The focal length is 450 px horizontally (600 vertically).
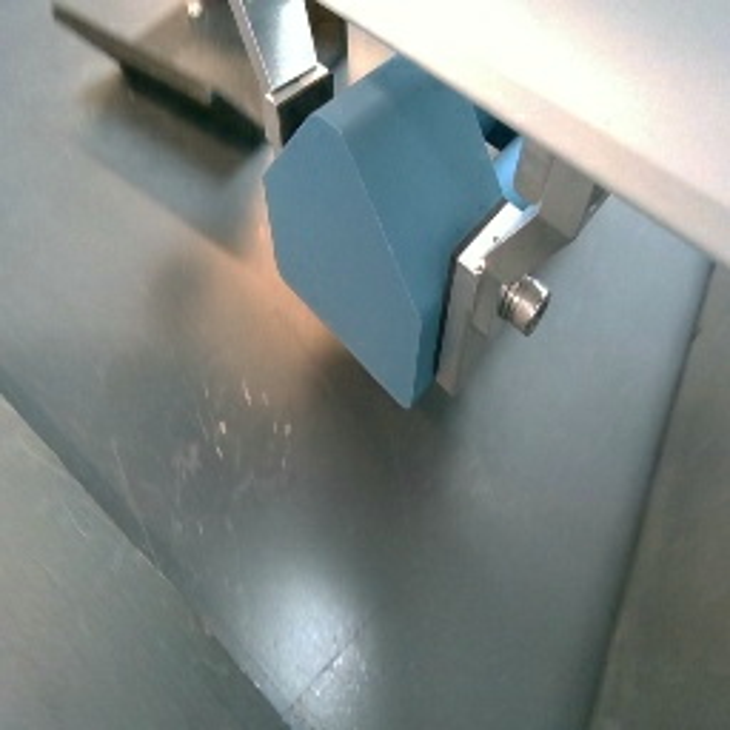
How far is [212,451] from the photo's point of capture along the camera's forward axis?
0.526ft

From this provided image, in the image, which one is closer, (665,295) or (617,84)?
(617,84)

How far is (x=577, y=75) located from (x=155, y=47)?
285mm

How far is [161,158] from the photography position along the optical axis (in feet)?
0.773

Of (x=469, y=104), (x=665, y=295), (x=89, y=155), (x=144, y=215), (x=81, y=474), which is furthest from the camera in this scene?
(x=89, y=155)

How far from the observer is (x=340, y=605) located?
0.445 feet

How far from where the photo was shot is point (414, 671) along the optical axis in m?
0.127

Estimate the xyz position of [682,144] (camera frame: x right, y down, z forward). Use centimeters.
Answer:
(4.1, -2.1, 5.6)

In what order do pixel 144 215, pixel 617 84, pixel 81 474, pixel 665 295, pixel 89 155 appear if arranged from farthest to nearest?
pixel 89 155 > pixel 144 215 > pixel 665 295 > pixel 81 474 > pixel 617 84

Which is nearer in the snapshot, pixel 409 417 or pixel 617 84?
pixel 617 84

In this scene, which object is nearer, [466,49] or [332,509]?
[466,49]

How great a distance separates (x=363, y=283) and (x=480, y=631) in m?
0.085

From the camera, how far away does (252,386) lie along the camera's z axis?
0.172 m

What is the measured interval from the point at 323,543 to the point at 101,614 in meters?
0.063

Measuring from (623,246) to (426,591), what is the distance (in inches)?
5.68

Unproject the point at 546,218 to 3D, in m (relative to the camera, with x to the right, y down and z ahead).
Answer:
(0.041, -0.024, 0.095)

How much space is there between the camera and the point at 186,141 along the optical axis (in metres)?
0.241

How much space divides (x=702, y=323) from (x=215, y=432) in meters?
0.183

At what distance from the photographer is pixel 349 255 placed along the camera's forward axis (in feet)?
0.436

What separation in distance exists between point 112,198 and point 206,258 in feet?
0.214

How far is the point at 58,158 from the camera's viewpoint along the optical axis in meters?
0.240

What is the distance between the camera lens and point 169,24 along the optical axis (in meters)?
0.283

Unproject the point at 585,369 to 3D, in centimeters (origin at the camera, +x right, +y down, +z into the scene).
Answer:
(8.7, 0.1, 16.8)
